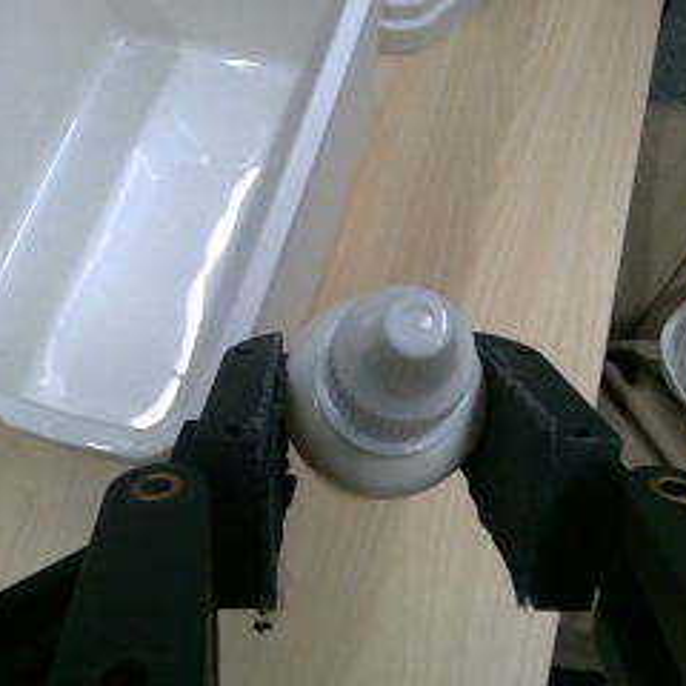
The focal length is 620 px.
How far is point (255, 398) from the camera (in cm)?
8.3
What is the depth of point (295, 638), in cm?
25.8
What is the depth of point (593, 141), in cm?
32.6
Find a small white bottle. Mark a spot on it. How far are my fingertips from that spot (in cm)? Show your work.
Where the fingertips would meet: pixel (375, 384), depth ≈ 11.4 cm
Small white bottle: pixel (384, 358), depth ≈ 7.9 cm
Ahead = object depth - fingertip depth = 7.9 - 11.4 = -3.5 cm
Right of the fingertips ≈ -0.2 cm
Down from the fingertips ≈ -0.6 cm
Straight-line distance = √(ahead² + right² + down²) = √((-3.5)² + (-0.2)² + (-0.6)²) = 3.6 cm
